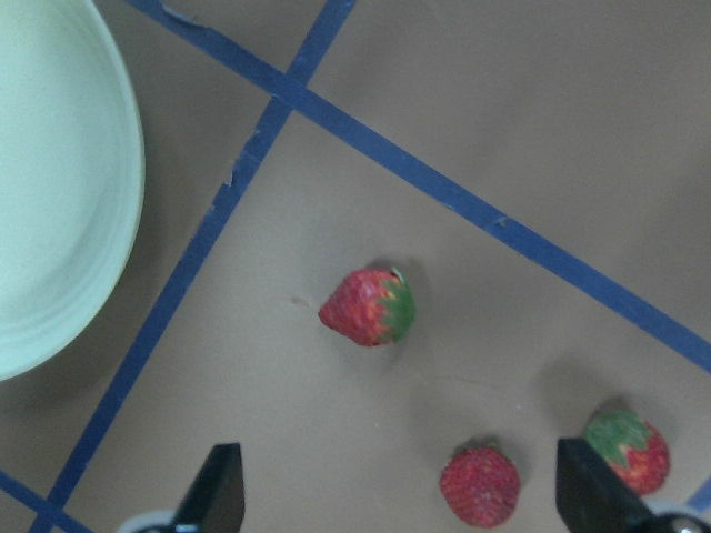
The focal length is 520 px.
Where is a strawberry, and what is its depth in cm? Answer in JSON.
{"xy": [369, 310], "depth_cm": 19.1}
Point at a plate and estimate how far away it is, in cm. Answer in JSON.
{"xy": [70, 122], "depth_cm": 21.0}
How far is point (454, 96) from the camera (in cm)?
19.8
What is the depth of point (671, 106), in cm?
19.0
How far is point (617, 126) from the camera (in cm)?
19.3
